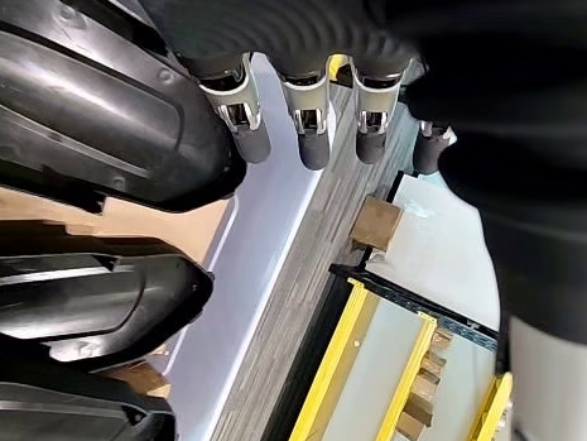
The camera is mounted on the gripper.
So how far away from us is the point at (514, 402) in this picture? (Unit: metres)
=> It's about 0.067 metres away.
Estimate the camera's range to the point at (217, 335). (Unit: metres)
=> The camera is 0.453 metres from the point at (217, 335).
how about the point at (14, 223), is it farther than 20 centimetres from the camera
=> yes
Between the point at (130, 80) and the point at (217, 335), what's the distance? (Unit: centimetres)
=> Straight line: 27.2 centimetres.
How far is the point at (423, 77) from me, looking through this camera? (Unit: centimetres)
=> Maybe 6.8 centimetres.
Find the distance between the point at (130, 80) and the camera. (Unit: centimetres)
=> 32.7 centimetres or so.
